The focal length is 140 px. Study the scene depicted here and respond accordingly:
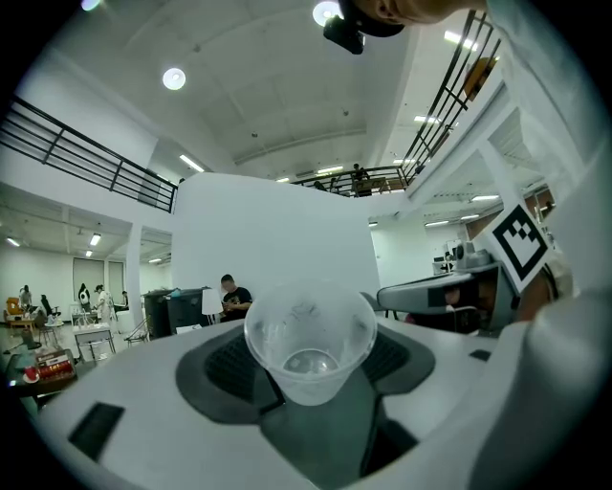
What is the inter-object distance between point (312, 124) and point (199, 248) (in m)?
5.607

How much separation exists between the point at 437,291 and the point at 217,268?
2768mm

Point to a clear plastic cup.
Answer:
(311, 344)

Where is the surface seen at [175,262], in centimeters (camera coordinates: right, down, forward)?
(-289.5, 36.7, 252.1)

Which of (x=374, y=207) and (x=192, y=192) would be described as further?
(x=374, y=207)

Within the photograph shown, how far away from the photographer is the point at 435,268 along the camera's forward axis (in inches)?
174.36

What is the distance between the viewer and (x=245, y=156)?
5607mm

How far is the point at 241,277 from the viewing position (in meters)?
2.165

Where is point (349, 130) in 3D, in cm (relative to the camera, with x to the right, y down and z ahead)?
(173.1, -472.1, 485.0)

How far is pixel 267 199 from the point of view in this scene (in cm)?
229.1

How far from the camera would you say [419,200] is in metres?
3.042

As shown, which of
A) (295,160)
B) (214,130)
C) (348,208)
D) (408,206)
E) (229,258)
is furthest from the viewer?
(295,160)

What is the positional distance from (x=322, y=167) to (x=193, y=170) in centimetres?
598.2

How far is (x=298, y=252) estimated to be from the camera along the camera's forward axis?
81.10 inches

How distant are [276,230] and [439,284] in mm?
2169

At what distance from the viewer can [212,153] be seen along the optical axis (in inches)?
166.99

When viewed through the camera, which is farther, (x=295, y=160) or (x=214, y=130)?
(x=295, y=160)

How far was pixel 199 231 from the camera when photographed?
248.8 cm
